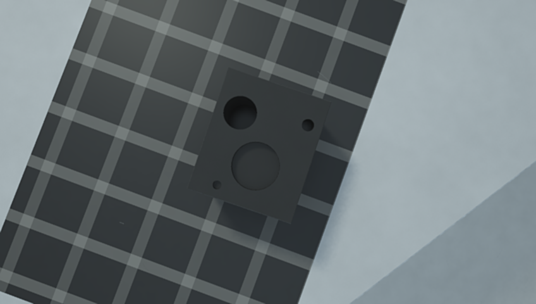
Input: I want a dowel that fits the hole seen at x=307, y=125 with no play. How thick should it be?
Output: 9 millimetres.
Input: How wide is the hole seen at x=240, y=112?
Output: 25 millimetres.
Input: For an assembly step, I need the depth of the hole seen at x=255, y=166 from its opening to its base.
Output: 7 millimetres.
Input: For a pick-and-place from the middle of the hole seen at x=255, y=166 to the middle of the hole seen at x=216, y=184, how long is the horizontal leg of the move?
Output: 32 millimetres.
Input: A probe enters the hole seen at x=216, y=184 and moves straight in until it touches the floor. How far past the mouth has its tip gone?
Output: 4 millimetres.
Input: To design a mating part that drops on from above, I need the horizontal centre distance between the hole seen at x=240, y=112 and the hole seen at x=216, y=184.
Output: 56 millimetres.
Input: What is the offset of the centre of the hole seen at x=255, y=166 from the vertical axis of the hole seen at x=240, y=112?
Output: 41 millimetres.
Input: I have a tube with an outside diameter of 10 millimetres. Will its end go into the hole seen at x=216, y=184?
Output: No.
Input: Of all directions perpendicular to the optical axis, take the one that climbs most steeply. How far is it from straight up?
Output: 88°.
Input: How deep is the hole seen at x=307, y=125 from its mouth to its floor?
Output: 14 millimetres.
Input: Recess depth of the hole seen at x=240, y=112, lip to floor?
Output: 41 millimetres.
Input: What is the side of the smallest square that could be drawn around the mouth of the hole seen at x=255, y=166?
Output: 36 millimetres.
